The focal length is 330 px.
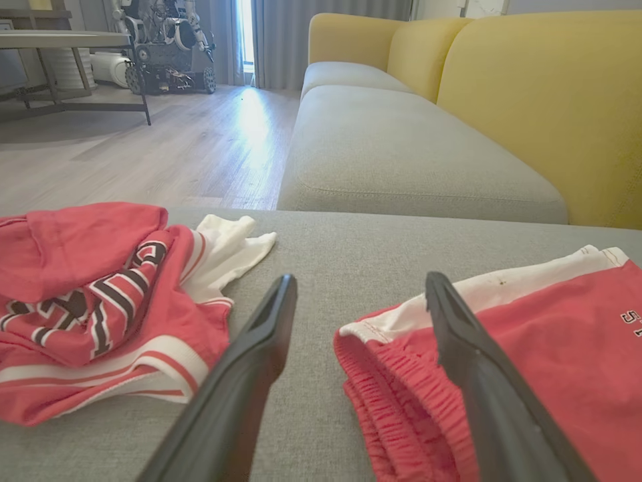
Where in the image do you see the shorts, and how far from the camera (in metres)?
(600, 374), 0.168 metres

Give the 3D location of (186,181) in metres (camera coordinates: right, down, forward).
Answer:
(-0.541, -0.243, 1.406)

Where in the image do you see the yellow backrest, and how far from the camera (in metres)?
(600, 114), 0.568 metres

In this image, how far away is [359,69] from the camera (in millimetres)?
2082

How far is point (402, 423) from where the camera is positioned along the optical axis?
141 mm

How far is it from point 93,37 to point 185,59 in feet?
4.464

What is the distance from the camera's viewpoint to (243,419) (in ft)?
0.216

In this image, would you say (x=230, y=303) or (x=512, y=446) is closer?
(x=512, y=446)

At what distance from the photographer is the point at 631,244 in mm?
353

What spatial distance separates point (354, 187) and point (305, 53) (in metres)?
3.341

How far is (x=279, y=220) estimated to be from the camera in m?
0.383

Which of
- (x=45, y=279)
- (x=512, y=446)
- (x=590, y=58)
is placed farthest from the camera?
(x=590, y=58)

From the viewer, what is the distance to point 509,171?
2.087 feet

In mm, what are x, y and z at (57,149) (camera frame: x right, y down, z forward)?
(-1221, -425, 1634)

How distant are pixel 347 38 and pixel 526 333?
286.3 cm

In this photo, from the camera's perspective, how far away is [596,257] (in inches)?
11.00

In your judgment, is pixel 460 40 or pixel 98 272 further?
pixel 460 40

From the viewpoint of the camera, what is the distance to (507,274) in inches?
9.40

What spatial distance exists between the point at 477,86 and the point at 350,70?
1.145 m
